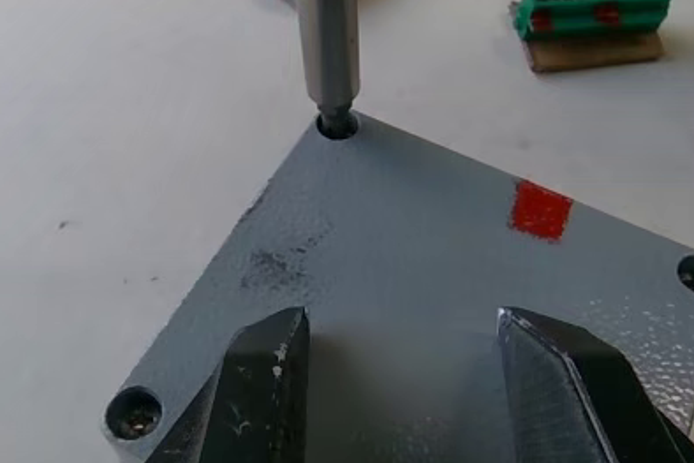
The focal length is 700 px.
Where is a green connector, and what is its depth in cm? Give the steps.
Pixel: (624, 4)
Opposite edges: (515, 17), (670, 1)
Size in pixels = sqrt((670 - 515)^2 + (17 - 1)^2) = 156 px
True size: about 4.6 cm
Distance from the camera = focal length * true size / size in pixels = 700 * 4.6 / 156 = 20.6 cm
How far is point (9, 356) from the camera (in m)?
0.159
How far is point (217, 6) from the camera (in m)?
0.221
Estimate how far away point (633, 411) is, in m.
0.071
